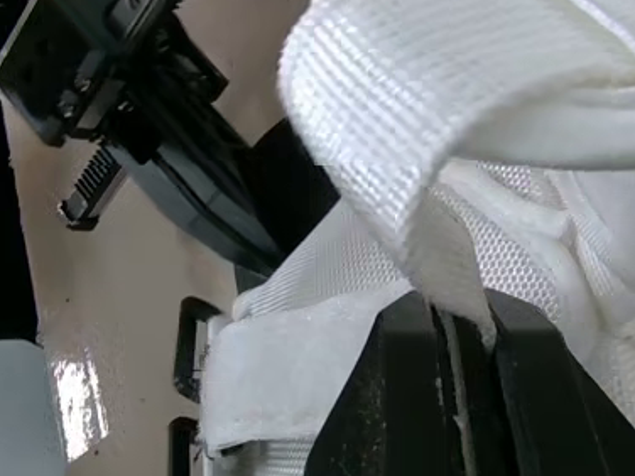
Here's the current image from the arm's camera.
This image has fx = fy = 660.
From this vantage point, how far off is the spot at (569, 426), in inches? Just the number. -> 2.4
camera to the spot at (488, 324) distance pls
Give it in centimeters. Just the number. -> 7.4
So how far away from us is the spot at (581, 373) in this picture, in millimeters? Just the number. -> 66
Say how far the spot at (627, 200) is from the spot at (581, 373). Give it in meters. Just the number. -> 0.033
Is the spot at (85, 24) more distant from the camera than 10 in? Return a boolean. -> false
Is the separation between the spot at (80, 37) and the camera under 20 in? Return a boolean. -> true
